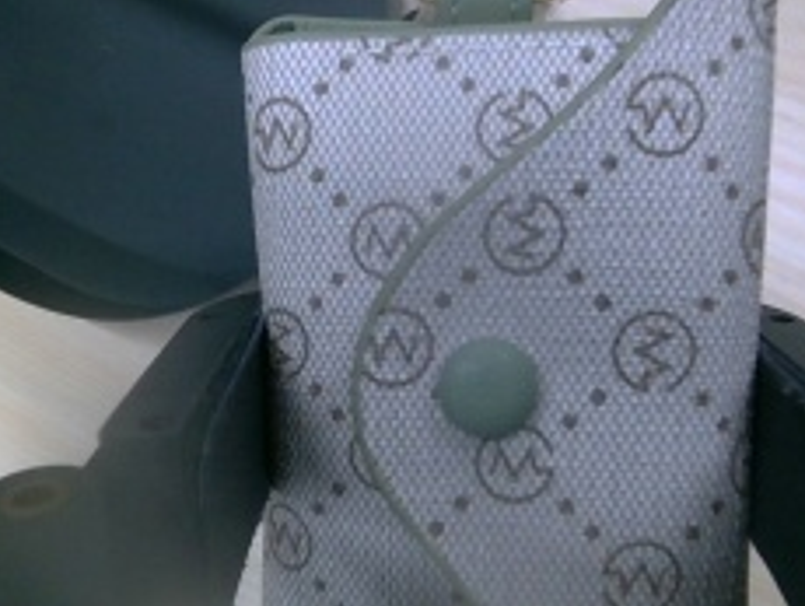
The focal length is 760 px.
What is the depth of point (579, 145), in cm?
7.5
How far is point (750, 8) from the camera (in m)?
0.074
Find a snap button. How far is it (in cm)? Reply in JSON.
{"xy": [488, 369], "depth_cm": 7.8}
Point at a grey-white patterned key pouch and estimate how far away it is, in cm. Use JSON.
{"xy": [509, 169], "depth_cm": 7.7}
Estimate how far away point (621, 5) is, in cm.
20.3
